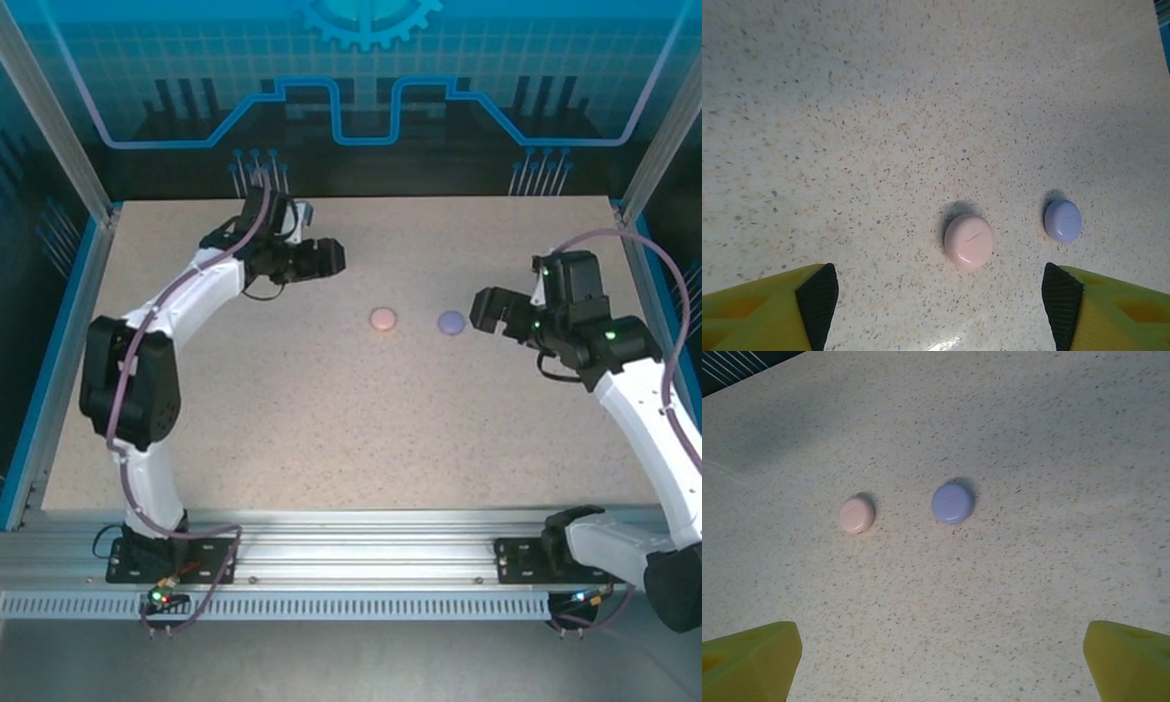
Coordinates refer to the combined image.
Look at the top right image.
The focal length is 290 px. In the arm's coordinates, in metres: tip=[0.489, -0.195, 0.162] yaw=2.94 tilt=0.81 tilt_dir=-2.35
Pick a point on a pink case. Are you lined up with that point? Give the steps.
Pink case: at (968, 240)
Where the gripper would land, going straight down: (845, 248)
Offset right in the image ≈ 0.101 m
Offset up in the image ≈ 0.006 m
Image right, in the arm's axes = (cos(yaw), sin(yaw)) = (cos(2.94), sin(2.94)) = (-0.980, 0.200)
Image up, in the arm's axes = (-sin(yaw), cos(yaw)) = (-0.200, -0.980)
Move = offset right * image right + offset up * image up = 0.101 * (-0.980, 0.200) + 0.006 * (-0.200, -0.980) = (-0.100, 0.014) m
New position = tip + move = (0.489, -0.195) + (-0.100, 0.014) = (0.389, -0.181) m
Length of the move = sqrt((-0.100)^2 + 0.014^2) = 0.101 m
Lined up (within 0.02 m)? 0.101 >= 0.02, so no
